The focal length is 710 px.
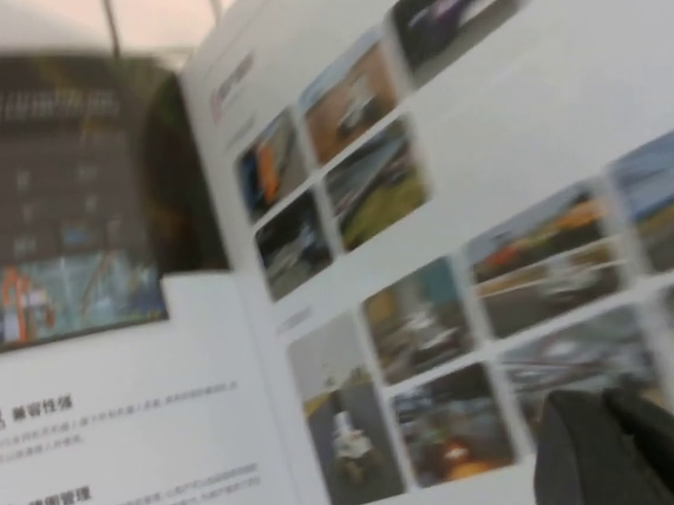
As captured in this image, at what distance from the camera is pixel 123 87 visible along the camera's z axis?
0.271 metres

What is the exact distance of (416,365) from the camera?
0.683 feet

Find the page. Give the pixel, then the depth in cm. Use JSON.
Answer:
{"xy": [440, 242], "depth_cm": 20.1}

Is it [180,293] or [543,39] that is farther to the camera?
[180,293]

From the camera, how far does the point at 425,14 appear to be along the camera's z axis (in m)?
0.204

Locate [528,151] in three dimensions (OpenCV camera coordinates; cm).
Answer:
(4.8, -2.5, 18.1)

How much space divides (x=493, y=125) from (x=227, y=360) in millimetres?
124

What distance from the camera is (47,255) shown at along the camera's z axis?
0.235 meters

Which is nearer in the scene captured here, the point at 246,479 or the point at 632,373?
the point at 632,373

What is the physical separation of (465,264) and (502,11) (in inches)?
2.61

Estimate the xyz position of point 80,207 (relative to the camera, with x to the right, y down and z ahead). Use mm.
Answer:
(-89, -16, 247)

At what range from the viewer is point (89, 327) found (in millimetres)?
231

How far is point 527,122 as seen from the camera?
0.594 ft

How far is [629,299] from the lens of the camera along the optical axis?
0.164m

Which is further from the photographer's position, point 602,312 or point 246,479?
point 246,479

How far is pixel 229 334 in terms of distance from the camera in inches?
10.06

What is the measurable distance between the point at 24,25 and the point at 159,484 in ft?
0.573

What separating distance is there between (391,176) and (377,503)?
100mm
